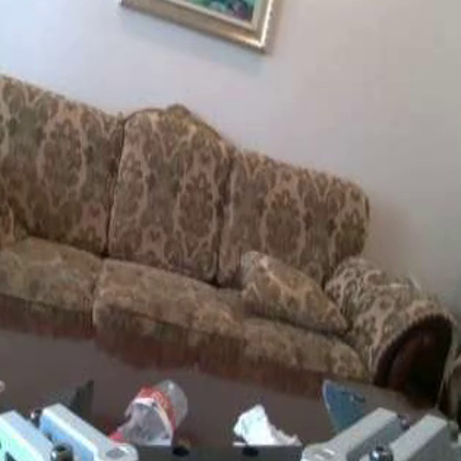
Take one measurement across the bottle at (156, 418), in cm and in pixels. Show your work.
Physical size ≈ 9.0 cm
Opposite edges: (130, 403), (174, 429)
Size in pixels = √((174 − 130)² + (429 − 403)²) = 51 px
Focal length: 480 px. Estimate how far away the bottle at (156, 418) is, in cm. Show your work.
Depth = focal length × physical size ÷ size in pixels = 480 × 9.0 ÷ 51 = 84.7 cm
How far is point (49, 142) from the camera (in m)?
2.240
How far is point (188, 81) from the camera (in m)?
2.581
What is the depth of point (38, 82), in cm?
249.6
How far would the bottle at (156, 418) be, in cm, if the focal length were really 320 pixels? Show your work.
Depth = focal length × physical size ÷ size in pixels = 320 × 9.0 ÷ 51 = 56.5 cm
